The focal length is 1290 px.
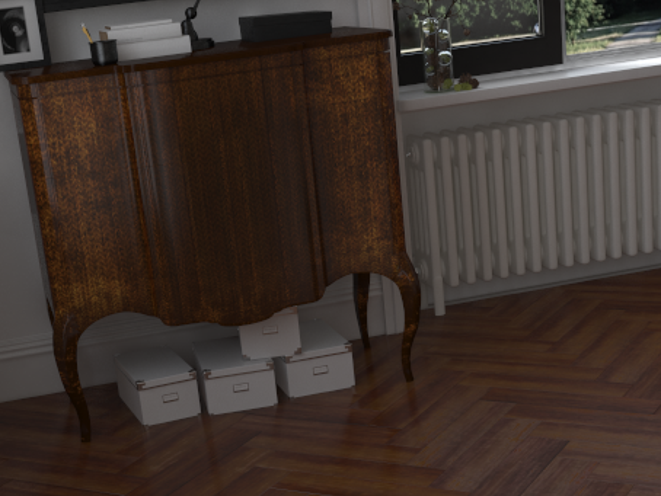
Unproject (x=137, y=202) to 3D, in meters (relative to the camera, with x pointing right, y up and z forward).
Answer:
(-0.62, 0.14, 4.12)

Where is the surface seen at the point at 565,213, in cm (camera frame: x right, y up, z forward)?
(97, 14, 541)

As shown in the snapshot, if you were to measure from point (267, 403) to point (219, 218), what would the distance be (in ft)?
2.28

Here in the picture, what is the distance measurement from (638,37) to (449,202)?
13.7ft

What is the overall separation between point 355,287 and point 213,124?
3.60ft

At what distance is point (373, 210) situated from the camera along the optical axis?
4.36 metres

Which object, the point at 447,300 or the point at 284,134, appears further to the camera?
the point at 447,300

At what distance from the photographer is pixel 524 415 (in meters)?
4.10

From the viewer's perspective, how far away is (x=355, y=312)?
4970 millimetres

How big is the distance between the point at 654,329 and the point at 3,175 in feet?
8.05

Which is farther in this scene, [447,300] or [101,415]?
[447,300]

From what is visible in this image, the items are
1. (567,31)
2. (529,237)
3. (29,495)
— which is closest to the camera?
(29,495)

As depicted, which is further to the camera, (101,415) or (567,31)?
(567,31)

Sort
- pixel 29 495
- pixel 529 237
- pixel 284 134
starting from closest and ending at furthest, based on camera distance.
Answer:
1. pixel 29 495
2. pixel 284 134
3. pixel 529 237

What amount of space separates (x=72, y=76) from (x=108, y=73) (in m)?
0.11

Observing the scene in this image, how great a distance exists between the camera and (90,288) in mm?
4134

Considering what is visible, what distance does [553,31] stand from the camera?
540 centimetres

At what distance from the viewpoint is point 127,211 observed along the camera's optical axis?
4124 millimetres

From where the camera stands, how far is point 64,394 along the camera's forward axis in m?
4.77

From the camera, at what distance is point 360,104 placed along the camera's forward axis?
169 inches

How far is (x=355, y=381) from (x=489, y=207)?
3.84 ft

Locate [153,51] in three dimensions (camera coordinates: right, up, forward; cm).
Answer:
(-58, 63, 425)

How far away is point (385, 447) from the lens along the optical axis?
394 cm
